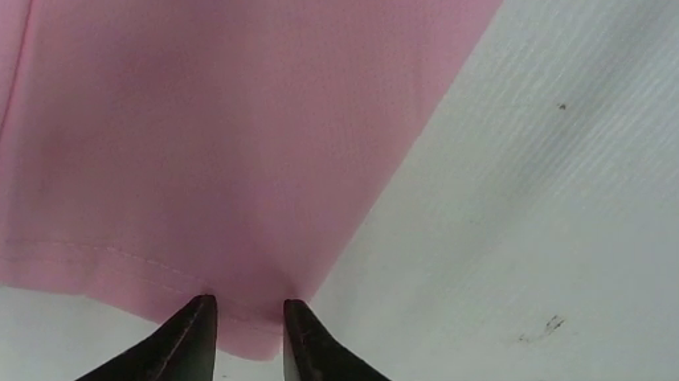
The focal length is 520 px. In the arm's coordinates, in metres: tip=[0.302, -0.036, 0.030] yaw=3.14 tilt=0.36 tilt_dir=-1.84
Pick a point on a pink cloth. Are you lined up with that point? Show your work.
Pink cloth: at (139, 117)
Going straight down, the gripper lands at: (246, 283)
Offset right in the picture ≈ -0.025 m
Offset up in the picture ≈ 0.053 m
Picture right, in the arm's axes = (cos(yaw), sin(yaw)) = (cos(3.14), sin(3.14)) = (-1.000, 0.002)
Picture up, in the arm's axes = (-sin(yaw), cos(yaw)) = (-0.002, -1.000)
Move = offset right × picture right + offset up × picture up = -0.025 × (-1.000, 0.002) + 0.053 × (-0.002, -1.000) = (0.025, -0.053) m
Goal = tip + move = (0.302, -0.036) + (0.025, -0.053) = (0.327, -0.089) m
Length of the move = √(0.025² + (-0.053)²) = 0.059 m
Lined up (within 0.02 m)? 0.059 ≥ 0.02, so no
